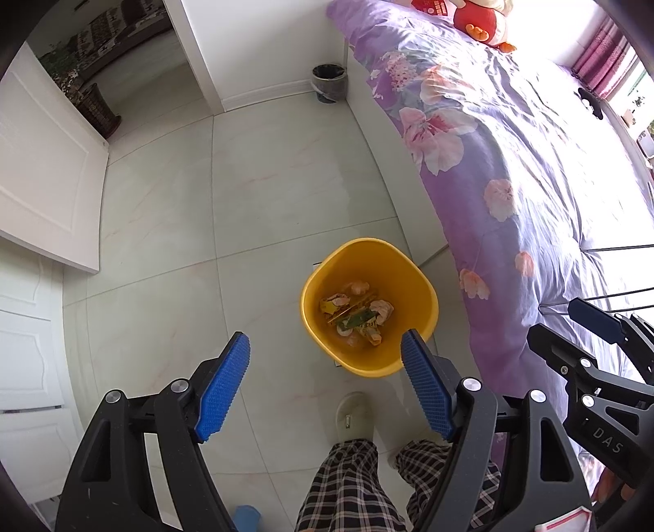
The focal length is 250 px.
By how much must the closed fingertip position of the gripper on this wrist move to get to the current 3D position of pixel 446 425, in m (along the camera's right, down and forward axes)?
(0.039, 0.016, -0.067)

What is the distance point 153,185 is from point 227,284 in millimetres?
644

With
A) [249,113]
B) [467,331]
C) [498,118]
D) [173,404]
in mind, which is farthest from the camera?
[249,113]

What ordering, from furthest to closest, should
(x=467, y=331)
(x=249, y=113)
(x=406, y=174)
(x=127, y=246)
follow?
(x=249, y=113), (x=127, y=246), (x=406, y=174), (x=467, y=331)

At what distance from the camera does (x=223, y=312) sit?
0.784m

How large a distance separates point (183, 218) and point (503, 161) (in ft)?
3.404

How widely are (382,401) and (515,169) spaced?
736 millimetres

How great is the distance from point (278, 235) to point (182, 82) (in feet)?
4.655

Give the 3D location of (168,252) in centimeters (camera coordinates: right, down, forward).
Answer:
(-61.5, -6.6, 83.6)

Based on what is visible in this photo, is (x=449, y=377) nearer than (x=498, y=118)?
Yes

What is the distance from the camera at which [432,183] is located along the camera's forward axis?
46.1 centimetres

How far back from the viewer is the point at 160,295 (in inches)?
31.33

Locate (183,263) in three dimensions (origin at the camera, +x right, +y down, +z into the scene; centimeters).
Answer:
(-53.1, -2.3, 82.6)

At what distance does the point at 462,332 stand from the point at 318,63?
4.043ft

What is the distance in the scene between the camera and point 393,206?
87.9 centimetres

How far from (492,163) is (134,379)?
4.233 feet

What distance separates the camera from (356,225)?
0.861 metres

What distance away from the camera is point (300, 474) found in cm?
64.7

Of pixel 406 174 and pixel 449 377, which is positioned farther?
pixel 406 174

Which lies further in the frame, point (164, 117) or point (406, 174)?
point (164, 117)

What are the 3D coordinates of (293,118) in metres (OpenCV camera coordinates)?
(-0.152, -0.690, 0.993)

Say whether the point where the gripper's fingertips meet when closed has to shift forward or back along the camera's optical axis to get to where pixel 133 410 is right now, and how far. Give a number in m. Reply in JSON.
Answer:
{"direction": "back", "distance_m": 0.069}

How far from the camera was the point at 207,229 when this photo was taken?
2.814ft

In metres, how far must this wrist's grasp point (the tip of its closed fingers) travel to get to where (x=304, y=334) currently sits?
0.665

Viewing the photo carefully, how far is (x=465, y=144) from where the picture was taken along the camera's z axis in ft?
1.267

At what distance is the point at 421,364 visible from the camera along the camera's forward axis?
93 millimetres

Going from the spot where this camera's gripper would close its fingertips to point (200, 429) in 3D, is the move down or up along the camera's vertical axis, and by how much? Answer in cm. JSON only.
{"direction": "down", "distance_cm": 1.7}
